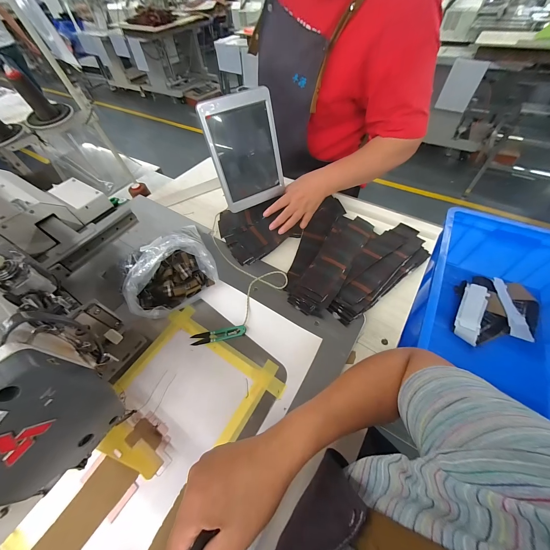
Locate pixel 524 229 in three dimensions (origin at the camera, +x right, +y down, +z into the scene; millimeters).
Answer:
(673, -121, 623)

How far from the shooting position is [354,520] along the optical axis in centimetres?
19.3

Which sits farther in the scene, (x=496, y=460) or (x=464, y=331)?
(x=464, y=331)

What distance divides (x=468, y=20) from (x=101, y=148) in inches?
99.90

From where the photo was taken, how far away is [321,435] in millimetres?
241

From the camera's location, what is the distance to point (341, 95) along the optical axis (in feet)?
1.64

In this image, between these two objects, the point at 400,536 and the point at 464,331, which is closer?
the point at 400,536

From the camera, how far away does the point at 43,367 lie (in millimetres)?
187

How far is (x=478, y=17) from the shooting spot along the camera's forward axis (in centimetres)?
165.1

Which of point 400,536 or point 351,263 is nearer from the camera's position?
point 400,536

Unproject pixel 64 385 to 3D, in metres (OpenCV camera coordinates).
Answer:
(-0.186, 0.098, 0.205)

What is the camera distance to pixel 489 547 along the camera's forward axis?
13.0cm

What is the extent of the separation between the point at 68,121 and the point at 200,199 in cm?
49.3

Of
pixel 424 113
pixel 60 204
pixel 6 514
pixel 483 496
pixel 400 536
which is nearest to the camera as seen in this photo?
pixel 483 496

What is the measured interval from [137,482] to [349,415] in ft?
1.04

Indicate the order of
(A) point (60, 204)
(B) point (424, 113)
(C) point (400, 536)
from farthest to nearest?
(A) point (60, 204)
(B) point (424, 113)
(C) point (400, 536)

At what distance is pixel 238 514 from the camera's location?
194 mm

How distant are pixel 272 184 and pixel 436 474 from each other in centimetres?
53.9

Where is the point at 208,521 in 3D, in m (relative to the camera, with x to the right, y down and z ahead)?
(-0.056, 0.207, 0.195)

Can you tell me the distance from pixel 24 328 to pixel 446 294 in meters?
0.92

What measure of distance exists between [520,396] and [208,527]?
0.72 metres

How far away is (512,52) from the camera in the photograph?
4.868 feet

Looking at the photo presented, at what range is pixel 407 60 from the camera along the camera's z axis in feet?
1.40
